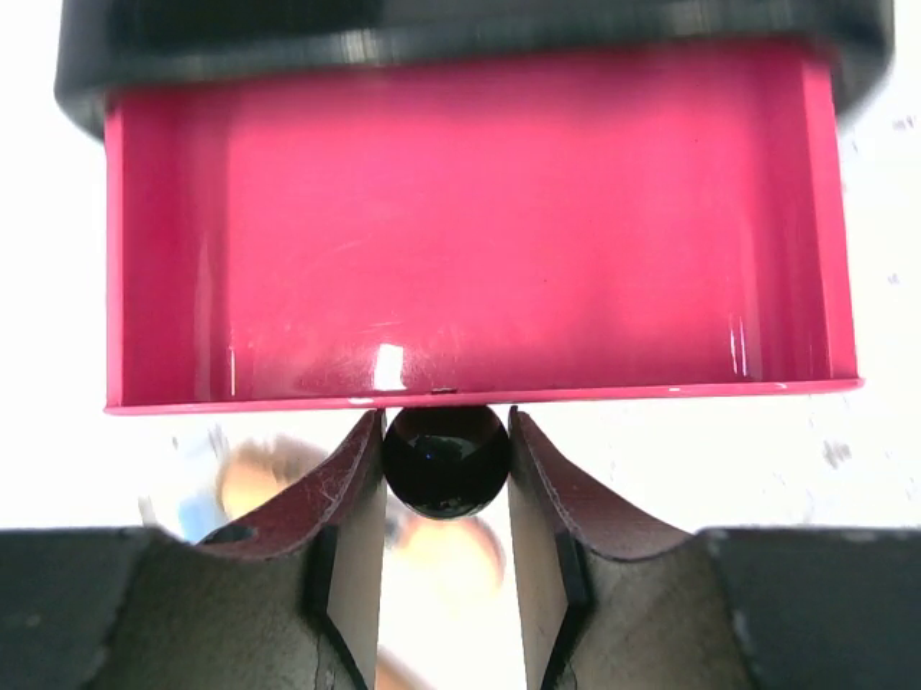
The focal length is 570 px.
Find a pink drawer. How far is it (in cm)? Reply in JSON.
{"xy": [474, 230], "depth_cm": 13.6}
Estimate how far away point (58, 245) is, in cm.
34.5
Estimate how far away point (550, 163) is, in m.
0.132
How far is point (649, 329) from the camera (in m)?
0.131
